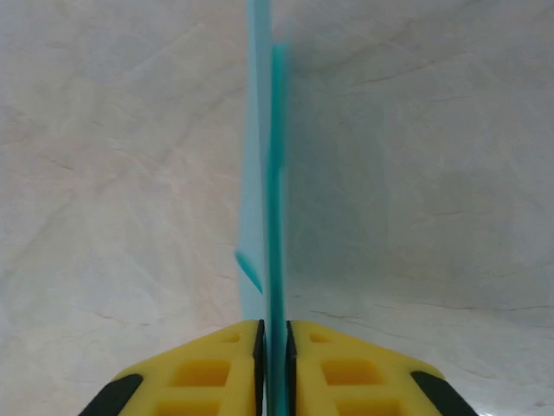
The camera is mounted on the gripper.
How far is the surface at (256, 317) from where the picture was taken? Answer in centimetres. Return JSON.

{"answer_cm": 16.5}

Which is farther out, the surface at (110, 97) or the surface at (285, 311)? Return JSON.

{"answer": "surface at (110, 97)"}

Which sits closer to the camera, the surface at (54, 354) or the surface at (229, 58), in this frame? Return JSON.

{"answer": "surface at (229, 58)"}

